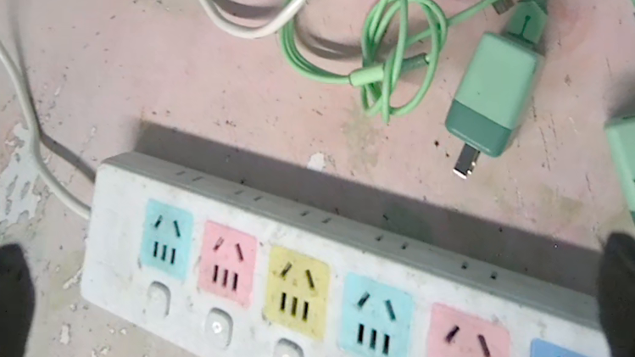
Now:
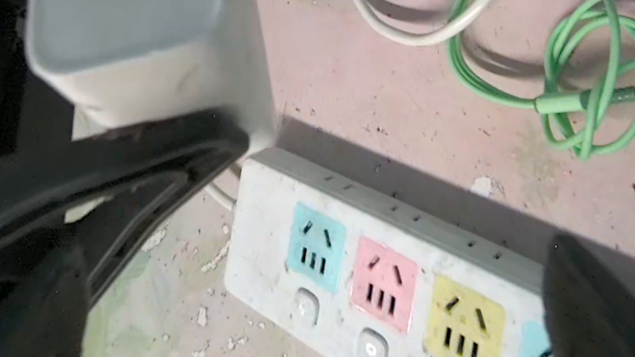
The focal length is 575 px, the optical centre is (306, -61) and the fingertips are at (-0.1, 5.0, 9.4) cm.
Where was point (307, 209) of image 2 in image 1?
[157, 203]
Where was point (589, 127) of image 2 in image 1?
[386, 91]
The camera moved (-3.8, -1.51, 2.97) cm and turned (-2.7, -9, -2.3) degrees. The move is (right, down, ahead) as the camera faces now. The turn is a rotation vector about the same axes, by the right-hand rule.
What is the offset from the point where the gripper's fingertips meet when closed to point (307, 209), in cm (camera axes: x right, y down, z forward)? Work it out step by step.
In image 1: (157, 203)
Lens distortion: small
Without the rotation = (157, 203) rotated by (2.7, 9, 2.3) degrees = (243, 160)
Parallax in x = 243 − 307 = -64 px
Pixels from centre = 243 − 306 = -63 px
Depth = (focal length × move right − pixels from centre × move ahead) / parallax = (575 × (-3.8) − (-63) × 2.97) / (-64) = (-2185 − (-187.11)) / (-64) = -1997.89 / (-64) = 31.2 cm
Right of the camera ≈ 0.0 cm
Down from the camera ≈ 13.6 cm
Offset = (right, down, depth) − fingertips = (0.0, 13.6, 31.2) − (-0.1, 5.0, 9.4) = (0.1, 8.6, 21.8) cm
Would the fingertips close on that exact spot? no
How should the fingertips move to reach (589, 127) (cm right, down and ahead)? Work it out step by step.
In image 1: (386, 91)
Lens distortion: small
Without the rotation = (386, 91) rotated by (2.7, 9, 2.3) degrees = (474, 72)
Parallax in x = 474 − 589 = -115 px
Pixels from centre = 474 − 306 = 168 px
Depth = (focal length × move right − pixels from centre × move ahead) / parallax = (575 × (-3.8) − 168 × 2.97) / (-115) = (-2185 − 498.96) / (-115) = -2683.96 / (-115) = 23.3 cm
Right of the camera ≈ 11.5 cm
Down from the camera ≈ 7.1 cm
Offset = (right, down, depth) − fingertips = (11.5, 7.1, 23.3) − (-0.1, 5.0, 9.4) = (11.6, 2.1, 13.9) cm
Would the fingertips close on that exact spot? no
